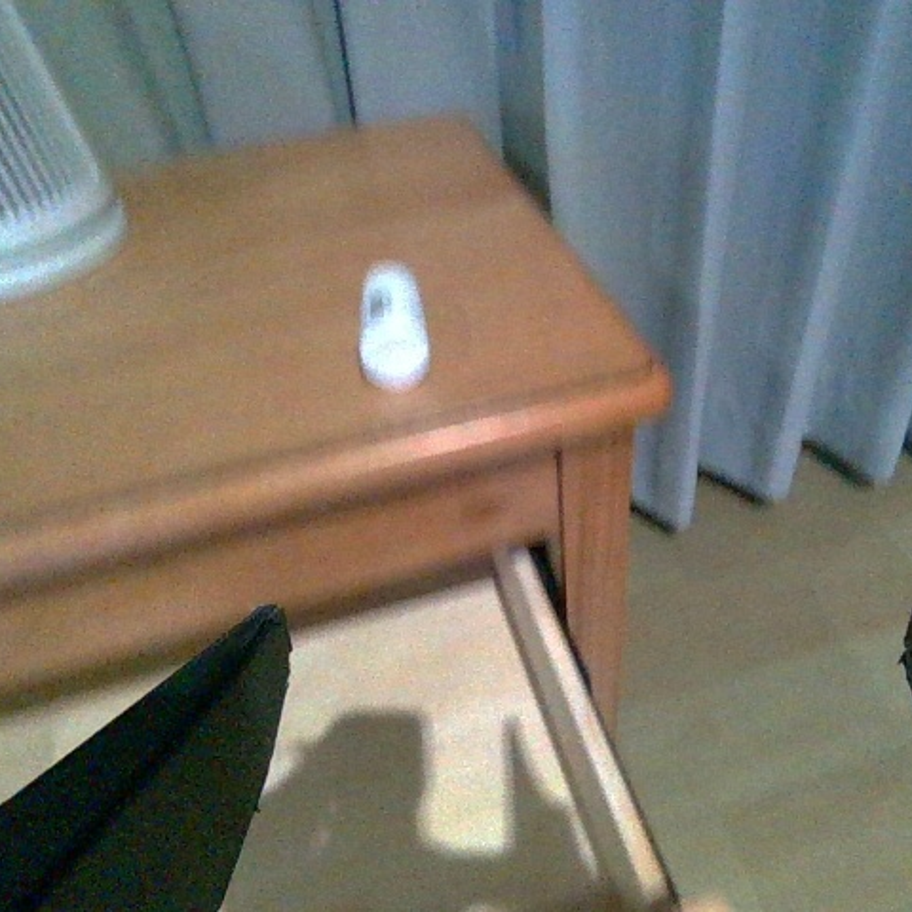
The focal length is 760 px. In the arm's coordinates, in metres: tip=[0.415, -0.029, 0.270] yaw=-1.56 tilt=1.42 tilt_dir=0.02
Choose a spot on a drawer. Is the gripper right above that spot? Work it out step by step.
Drawer: at (443, 774)
Where the gripper would land: below the picture
Error right in the picture ≈ -0.089 m
Error up in the picture ≈ 0.155 m
Picture right, in the arm's axes = (cos(yaw), sin(yaw)) = (cos(-1.56), sin(-1.56)) = (0.011, -1.000)
Picture up, in the arm's axes = (-sin(yaw), cos(yaw)) = (1.000, 0.011)
Move = error right × picture right + error up × picture up = -0.089 × (0.011, -1.000) + 0.155 × (1.000, 0.011) = (0.154, 0.091) m
Target = tip + move = (0.415, -0.029) + (0.154, 0.091) = (0.569, 0.062) m
Length of the move = √(0.154² + 0.091²) = 0.179 m
Lined up (within 0.02 m)? 0.179 ≥ 0.02, so no
